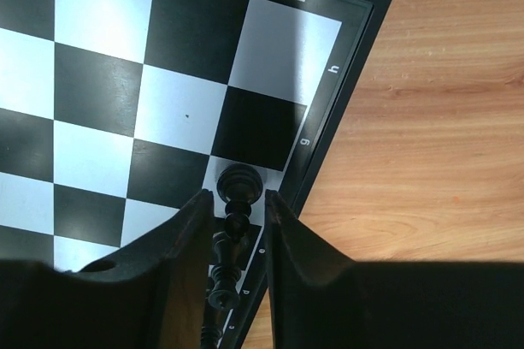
**What's the distance from the claw tips to the board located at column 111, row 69?**
6.8 centimetres

